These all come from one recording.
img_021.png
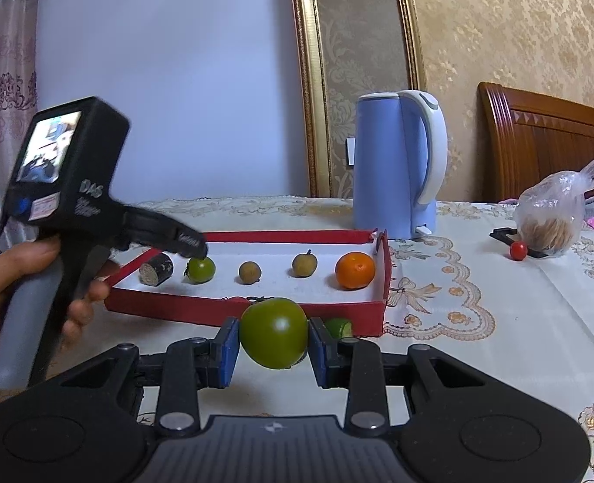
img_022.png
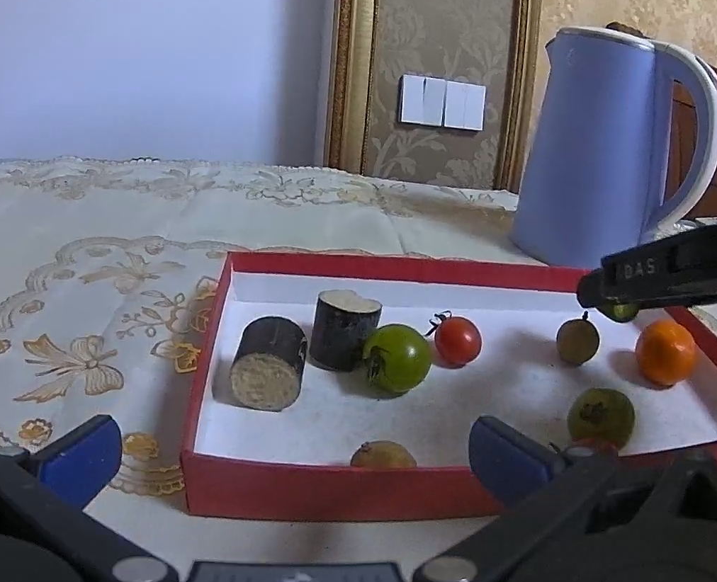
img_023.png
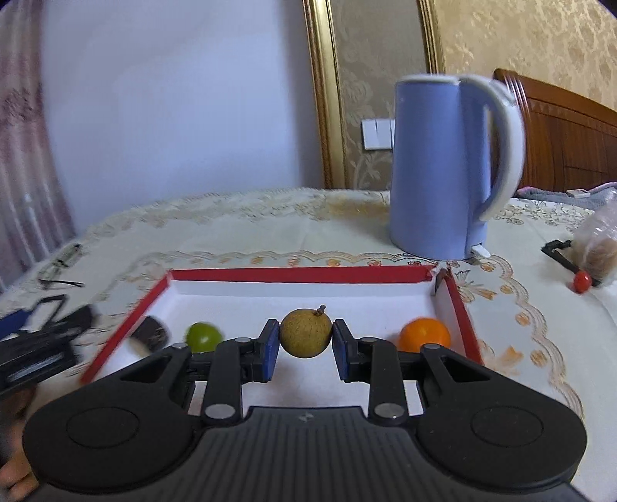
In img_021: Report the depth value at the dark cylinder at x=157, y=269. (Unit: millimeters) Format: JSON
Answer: {"value_mm": 389}
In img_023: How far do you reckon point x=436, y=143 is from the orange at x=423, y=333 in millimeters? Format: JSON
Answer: {"value_mm": 218}
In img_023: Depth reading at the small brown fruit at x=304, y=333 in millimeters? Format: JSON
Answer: {"value_mm": 127}
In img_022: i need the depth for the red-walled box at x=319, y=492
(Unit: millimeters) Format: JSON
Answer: {"value_mm": 180}
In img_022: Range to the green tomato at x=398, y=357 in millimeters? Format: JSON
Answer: {"value_mm": 258}
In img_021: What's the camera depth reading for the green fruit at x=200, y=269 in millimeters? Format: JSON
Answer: {"value_mm": 388}
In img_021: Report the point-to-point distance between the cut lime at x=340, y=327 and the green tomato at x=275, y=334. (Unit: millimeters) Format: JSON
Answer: {"value_mm": 136}
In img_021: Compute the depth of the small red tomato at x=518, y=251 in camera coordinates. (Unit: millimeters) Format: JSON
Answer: {"value_mm": 387}
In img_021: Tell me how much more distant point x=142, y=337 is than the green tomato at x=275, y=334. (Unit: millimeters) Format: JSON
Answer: {"value_mm": 165}
